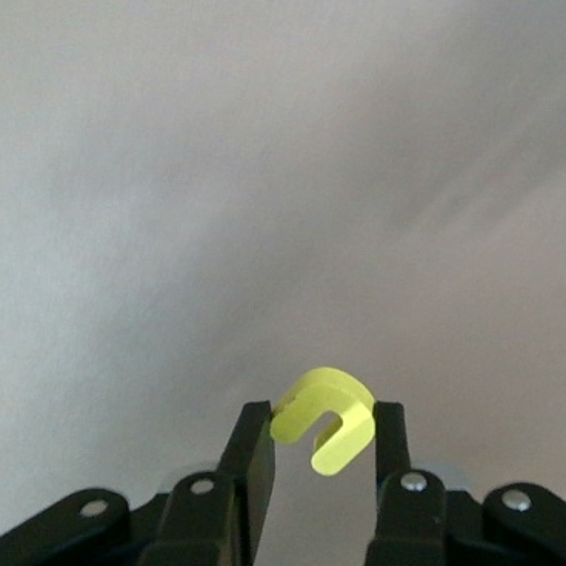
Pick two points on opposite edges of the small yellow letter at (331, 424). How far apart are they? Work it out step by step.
Physical span ~ 2.4 cm
Opposite edges: (292, 388), (361, 451)
Span in pixels = sqrt((361 - 292)**2 + (451 - 388)**2) = 93 px
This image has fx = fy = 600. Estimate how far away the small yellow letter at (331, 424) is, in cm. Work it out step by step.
Distance = focal length * physical span / span in pixels = 600 * 2.4 / 93 = 15.5 cm
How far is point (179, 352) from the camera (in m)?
0.265
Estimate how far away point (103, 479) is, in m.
0.288
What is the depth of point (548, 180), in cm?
24.2
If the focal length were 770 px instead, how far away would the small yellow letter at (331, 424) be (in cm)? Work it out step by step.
Distance = focal length * physical span / span in pixels = 770 * 2.4 / 93 = 19.9 cm
